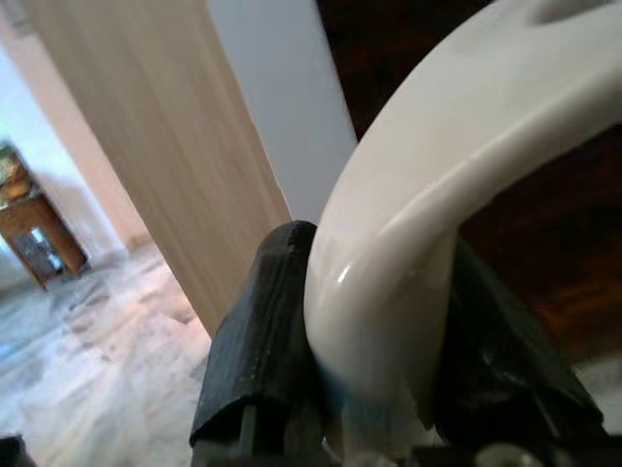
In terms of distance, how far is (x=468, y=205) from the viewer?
0.252ft

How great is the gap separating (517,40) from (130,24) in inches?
39.70

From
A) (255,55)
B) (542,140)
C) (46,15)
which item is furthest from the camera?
(46,15)

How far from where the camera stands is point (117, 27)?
884 millimetres

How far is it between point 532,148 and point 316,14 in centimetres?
52.3

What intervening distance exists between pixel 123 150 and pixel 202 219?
25.6 centimetres

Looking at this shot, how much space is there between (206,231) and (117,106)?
0.373 metres

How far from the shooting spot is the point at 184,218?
1.061m

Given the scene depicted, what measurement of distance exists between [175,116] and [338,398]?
985 mm

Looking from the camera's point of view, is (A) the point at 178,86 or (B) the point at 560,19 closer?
(B) the point at 560,19

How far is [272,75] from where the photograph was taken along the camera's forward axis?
545 millimetres

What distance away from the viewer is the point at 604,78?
0.065 m

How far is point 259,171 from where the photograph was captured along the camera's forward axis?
1.013m

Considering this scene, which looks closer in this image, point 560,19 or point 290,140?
point 560,19

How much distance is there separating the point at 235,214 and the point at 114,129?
357 mm

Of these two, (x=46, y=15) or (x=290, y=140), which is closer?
(x=290, y=140)

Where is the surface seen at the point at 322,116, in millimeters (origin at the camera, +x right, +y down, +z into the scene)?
(16, -160, 573)

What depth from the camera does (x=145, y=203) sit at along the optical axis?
1.040m

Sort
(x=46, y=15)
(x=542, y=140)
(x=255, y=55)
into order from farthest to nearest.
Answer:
(x=46, y=15) → (x=255, y=55) → (x=542, y=140)

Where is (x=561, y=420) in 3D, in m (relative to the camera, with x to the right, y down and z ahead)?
(0.051, 0.040, 0.080)

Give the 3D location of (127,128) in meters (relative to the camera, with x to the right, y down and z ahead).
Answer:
(-0.444, -0.238, 0.958)

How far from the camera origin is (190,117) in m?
0.951

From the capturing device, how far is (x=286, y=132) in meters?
0.580
